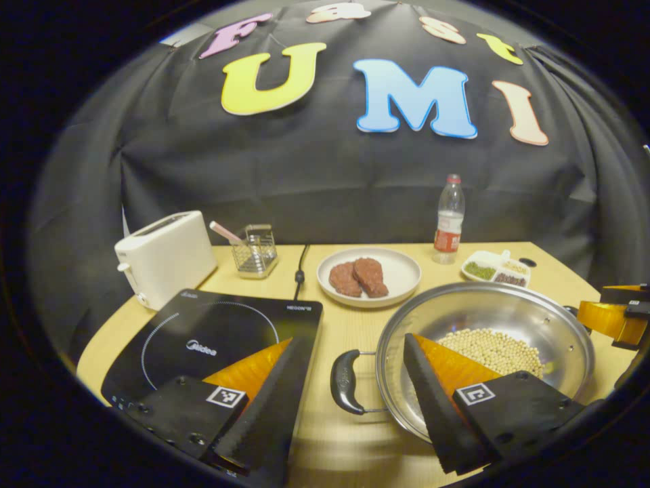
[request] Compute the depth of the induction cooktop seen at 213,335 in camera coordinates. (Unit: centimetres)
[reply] 23.9 cm
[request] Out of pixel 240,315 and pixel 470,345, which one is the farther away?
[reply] Pixel 240,315
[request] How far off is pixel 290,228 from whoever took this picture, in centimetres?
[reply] 63.6 cm
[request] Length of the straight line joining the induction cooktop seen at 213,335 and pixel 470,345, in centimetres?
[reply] 34.8 cm
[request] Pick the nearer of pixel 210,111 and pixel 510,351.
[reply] Pixel 510,351
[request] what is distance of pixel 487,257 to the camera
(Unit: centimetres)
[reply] 43.5 cm
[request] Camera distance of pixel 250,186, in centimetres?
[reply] 59.2 cm
